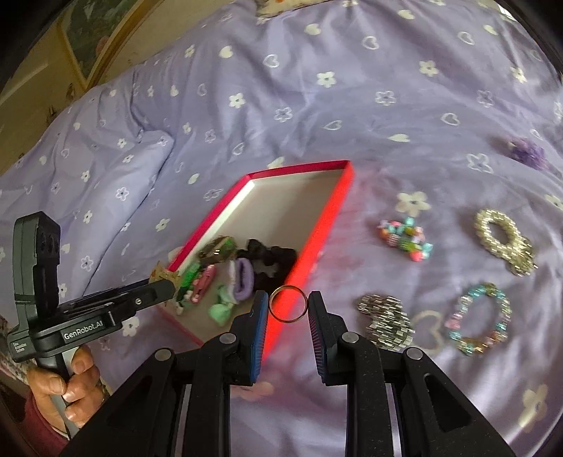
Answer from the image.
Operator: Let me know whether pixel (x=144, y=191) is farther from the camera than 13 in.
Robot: yes
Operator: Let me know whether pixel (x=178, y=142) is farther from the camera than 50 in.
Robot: no
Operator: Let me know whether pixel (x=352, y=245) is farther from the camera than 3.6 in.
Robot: yes
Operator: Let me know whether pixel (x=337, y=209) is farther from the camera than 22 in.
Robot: no
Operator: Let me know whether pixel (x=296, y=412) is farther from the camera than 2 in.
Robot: yes
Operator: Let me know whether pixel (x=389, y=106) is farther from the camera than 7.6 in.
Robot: yes
